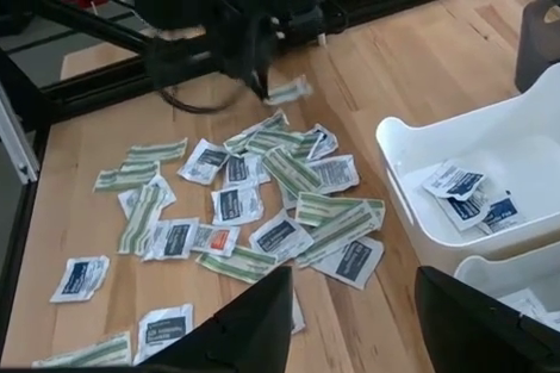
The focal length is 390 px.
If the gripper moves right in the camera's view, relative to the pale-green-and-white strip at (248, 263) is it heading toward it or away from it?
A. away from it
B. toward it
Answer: A
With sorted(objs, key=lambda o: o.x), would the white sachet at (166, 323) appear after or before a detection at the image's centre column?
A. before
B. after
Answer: A
